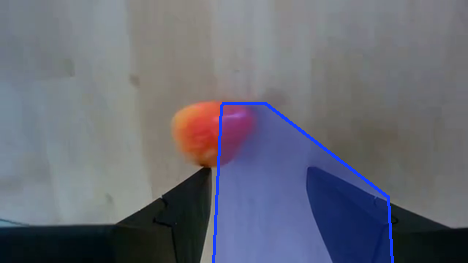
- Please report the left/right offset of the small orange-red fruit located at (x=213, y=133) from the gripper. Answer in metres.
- left 0.020 meters
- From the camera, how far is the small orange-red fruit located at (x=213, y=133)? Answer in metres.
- 0.099 meters
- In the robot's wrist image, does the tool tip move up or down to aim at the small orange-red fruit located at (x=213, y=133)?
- up
